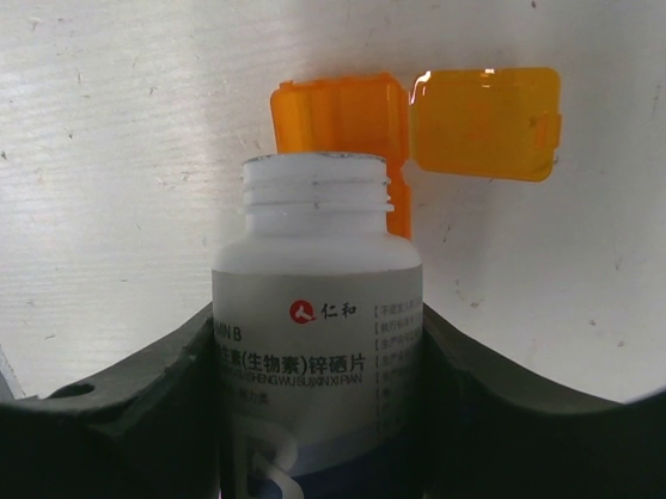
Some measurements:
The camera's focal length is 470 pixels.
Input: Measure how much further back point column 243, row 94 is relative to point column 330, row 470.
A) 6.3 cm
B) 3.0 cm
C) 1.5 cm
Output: A
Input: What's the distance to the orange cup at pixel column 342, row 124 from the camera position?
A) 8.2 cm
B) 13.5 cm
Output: B
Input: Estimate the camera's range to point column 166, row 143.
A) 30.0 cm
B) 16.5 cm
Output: B
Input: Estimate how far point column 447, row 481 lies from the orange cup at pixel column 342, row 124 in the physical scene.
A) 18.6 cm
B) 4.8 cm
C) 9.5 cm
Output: C
